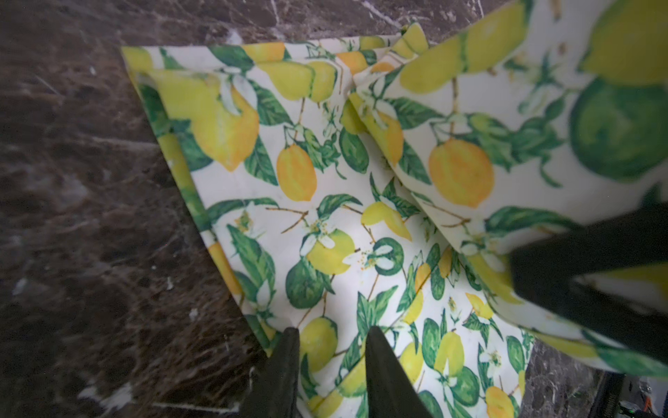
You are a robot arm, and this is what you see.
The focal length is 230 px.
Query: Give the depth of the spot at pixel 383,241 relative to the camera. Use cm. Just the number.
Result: 11.8
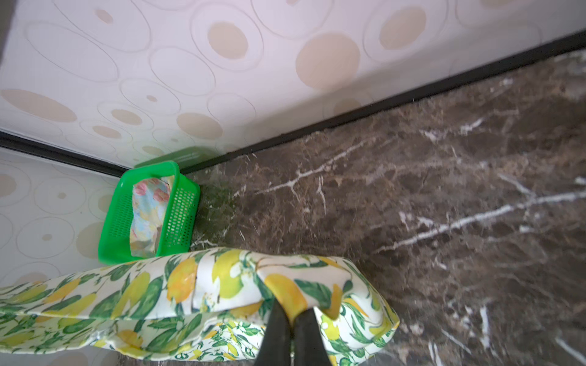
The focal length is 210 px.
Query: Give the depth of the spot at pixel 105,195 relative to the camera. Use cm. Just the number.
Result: 68.8
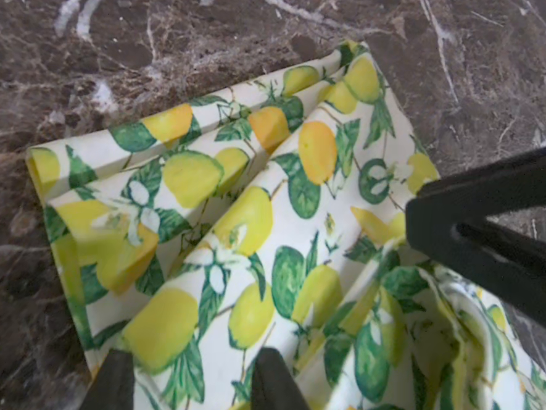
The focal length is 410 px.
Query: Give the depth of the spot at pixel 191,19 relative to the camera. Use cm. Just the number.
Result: 18.0
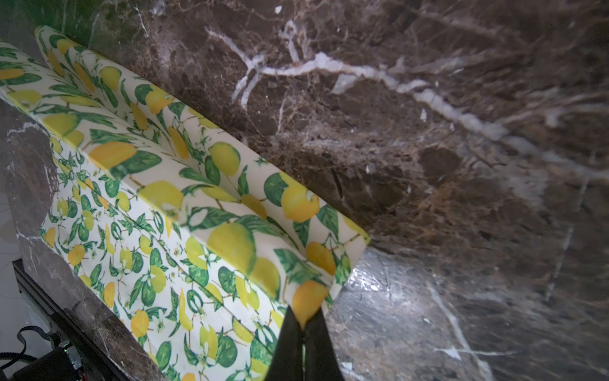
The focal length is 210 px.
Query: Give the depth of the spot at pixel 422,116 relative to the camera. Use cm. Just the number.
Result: 9.8
